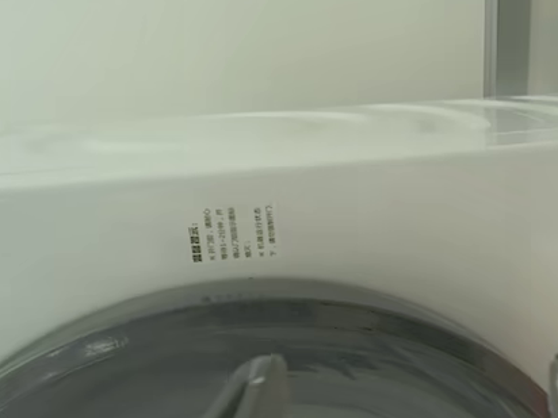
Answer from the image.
How far does the camera sit from the surface at x=511, y=14?
1: 105.2cm 2: 342.3cm 3: 189.8cm 4: 58.3cm

1: 105.2cm

Could you estimate how far the surface at x=175, y=360 is from the camera?
1: 129.7cm 2: 70.5cm 3: 38.4cm 4: 238.6cm

3: 38.4cm

From this vantage point, how far off is the surface at x=214, y=346?
1: 82.4cm 2: 38.3cm

2: 38.3cm

Checking: how far is the surface at x=91, y=371 from my camera right now?
1: 139.6cm 2: 73.1cm 3: 20.0cm 4: 38.3cm

4: 38.3cm

What's the distance to the surface at x=67, y=25 from the camera position?
1: 456.5cm 2: 100.1cm 3: 213.8cm

2: 100.1cm

How far does the camera sit from the surface at x=408, y=75?
1: 67.8cm 2: 44.3cm 3: 158.7cm 4: 103.7cm

4: 103.7cm

the camera and the surface at x=178, y=73 more than 40cm apart?
1: No 2: Yes

2: Yes

